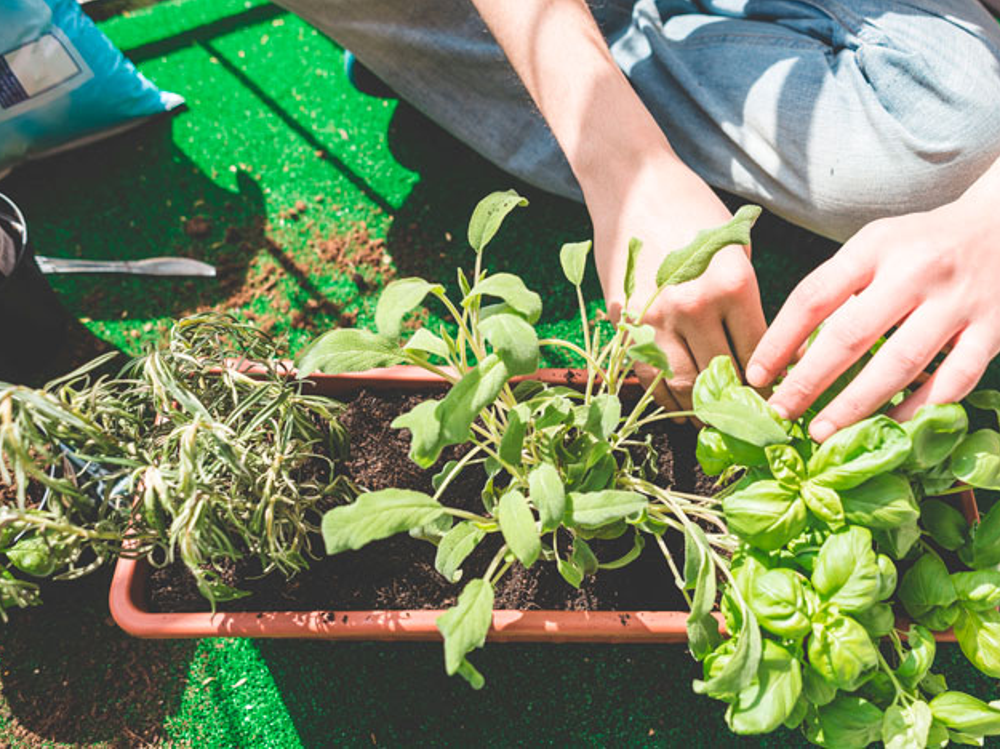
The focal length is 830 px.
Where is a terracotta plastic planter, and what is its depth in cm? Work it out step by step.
Pixel: (391, 623)
Opposite edges: (109, 591), (973, 520)
Size in pixels = √((973 - 109)² + (591 - 520)²) = 867 px
True size ≈ 43.6 cm
Distance = focal length × true size / size in pixels = 830 × 43.6 / 867 = 41.7 cm
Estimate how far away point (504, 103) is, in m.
0.604
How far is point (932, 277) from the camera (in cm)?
38.6
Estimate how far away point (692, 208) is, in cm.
41.7
